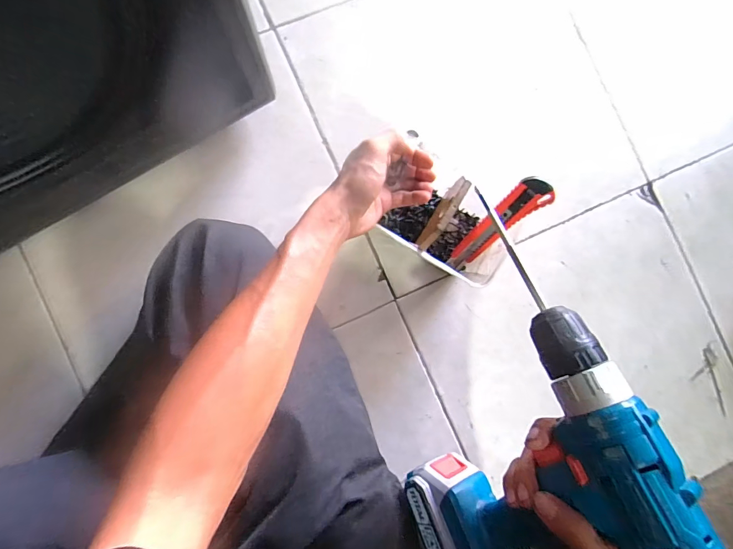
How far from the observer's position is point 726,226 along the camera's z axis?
1.800ft

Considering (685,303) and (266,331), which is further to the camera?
(685,303)

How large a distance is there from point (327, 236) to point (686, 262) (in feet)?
1.709

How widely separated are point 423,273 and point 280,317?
0.264 m

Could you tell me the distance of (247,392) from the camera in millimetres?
268

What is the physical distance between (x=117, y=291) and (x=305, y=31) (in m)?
0.418

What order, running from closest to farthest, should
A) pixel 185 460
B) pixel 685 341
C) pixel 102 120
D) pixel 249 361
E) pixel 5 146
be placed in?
1. pixel 185 460
2. pixel 249 361
3. pixel 5 146
4. pixel 102 120
5. pixel 685 341

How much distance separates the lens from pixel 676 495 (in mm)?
236

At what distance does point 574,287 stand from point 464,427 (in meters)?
0.245

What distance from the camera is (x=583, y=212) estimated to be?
1.776ft

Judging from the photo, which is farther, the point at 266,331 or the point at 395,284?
the point at 395,284

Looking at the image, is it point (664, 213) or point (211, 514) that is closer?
point (211, 514)

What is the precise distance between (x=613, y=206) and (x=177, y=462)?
58.8 centimetres

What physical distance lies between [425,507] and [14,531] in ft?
1.118

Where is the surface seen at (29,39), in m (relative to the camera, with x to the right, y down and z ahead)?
(-0.311, -0.217, 0.357)

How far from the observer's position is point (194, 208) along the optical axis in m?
0.497

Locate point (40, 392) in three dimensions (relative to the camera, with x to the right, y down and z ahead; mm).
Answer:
(-400, 144, 476)

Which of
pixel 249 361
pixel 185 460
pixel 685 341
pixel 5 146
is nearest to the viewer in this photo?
pixel 185 460

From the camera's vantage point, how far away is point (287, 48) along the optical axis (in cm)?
51.9

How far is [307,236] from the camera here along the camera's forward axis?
1.081 feet

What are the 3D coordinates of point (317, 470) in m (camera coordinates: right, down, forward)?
(-0.041, 0.162, 0.322)

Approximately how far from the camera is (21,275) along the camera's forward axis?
1.545 ft

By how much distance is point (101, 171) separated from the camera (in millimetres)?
454
